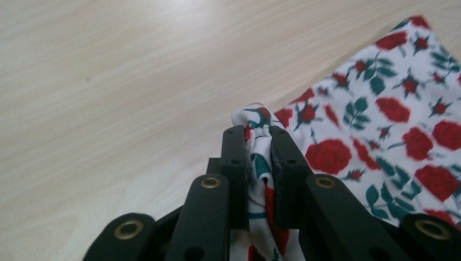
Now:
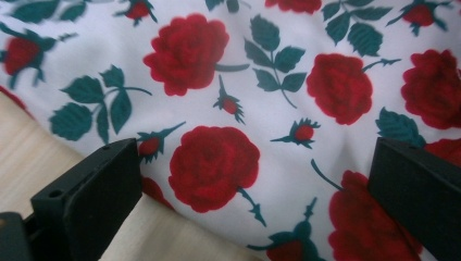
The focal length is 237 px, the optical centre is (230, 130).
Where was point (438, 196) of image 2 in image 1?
on the gripper
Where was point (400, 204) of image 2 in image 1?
on the gripper
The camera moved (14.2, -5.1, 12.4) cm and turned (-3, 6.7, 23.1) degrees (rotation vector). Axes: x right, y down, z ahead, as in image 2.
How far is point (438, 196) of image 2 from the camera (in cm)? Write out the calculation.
Same point in image 1: it moves with the camera, so can't triangulate
Estimated depth ≈ 6.0 cm
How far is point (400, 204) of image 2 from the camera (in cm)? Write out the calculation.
Same point in image 1: it moves with the camera, so can't triangulate
Estimated depth ≈ 7.1 cm
